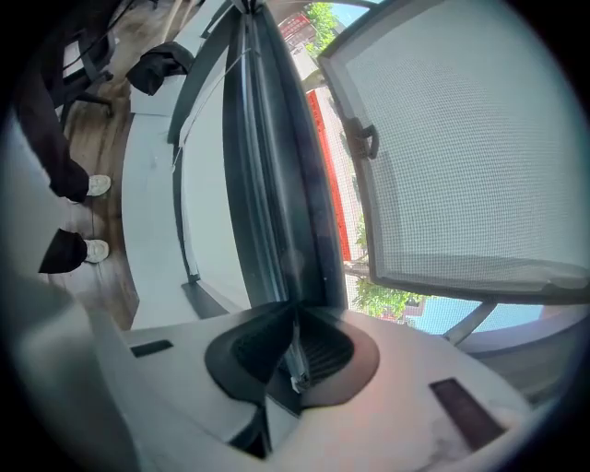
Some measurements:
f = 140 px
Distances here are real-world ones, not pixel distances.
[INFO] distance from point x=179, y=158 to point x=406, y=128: 1.064m.
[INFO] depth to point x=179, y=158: 0.636m.
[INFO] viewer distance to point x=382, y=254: 0.329m.
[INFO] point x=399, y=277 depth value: 0.287m.
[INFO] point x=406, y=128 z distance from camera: 0.222m.
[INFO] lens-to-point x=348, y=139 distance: 0.317m.
